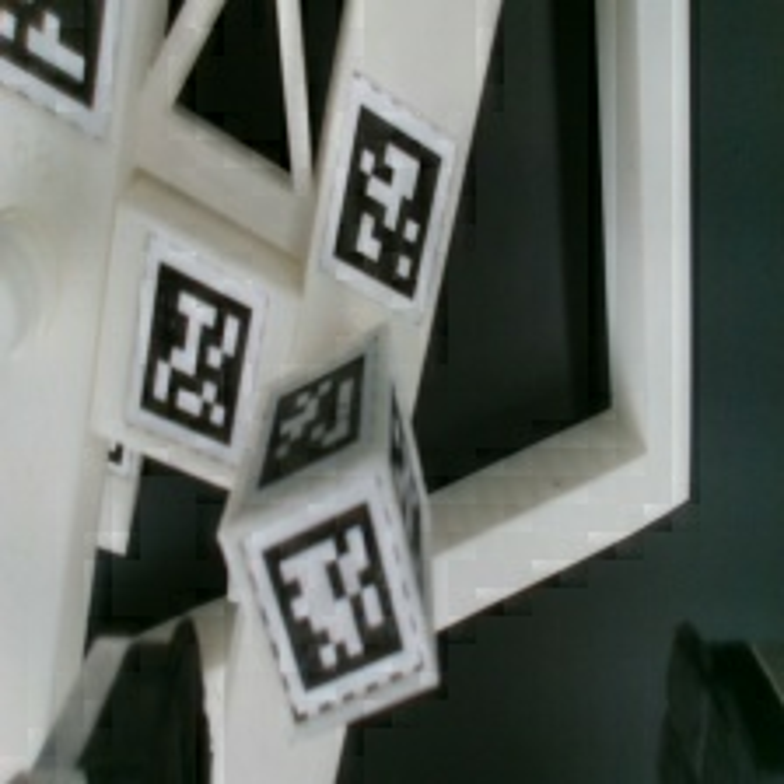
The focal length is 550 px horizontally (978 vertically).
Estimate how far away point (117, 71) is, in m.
0.110
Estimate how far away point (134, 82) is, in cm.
11.4
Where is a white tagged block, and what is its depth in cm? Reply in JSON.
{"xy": [323, 537], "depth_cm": 9.5}
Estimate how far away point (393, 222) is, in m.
0.125
